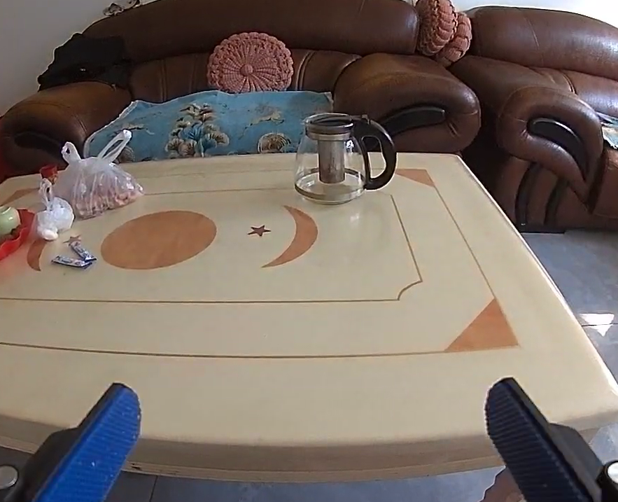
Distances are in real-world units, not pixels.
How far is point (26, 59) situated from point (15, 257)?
215.7 cm

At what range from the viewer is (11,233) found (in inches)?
27.67

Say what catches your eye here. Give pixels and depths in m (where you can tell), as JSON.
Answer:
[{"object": "glass teapot", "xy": [341, 160]}, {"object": "cream table", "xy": [247, 321], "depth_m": 0.536}]

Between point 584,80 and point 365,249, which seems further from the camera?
point 584,80

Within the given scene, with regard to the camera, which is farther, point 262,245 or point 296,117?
point 296,117

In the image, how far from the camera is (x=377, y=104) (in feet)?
4.402

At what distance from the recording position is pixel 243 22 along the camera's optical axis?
173.3 centimetres

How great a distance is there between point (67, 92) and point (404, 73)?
1332mm

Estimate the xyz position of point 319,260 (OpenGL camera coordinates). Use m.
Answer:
(0.016, -0.015, -0.649)

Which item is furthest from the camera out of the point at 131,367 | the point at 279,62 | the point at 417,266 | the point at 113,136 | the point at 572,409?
the point at 279,62

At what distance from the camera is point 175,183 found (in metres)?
0.921

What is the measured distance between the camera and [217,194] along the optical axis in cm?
85.7

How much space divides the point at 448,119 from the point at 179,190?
92.7cm

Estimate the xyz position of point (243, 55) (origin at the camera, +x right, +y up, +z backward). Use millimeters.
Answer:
(-276, 826, -1677)

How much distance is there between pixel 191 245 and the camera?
0.697m

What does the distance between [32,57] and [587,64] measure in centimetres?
313.2

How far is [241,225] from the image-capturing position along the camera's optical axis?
2.457ft

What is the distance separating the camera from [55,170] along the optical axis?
0.912 m
